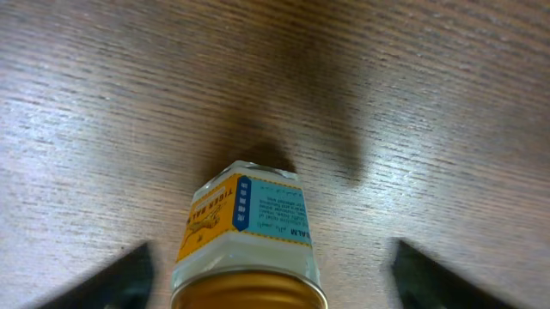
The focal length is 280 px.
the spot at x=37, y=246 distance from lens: 12 centimetres.
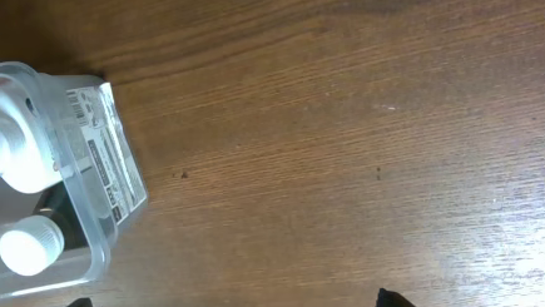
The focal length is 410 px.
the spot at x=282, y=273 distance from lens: 32 centimetres.
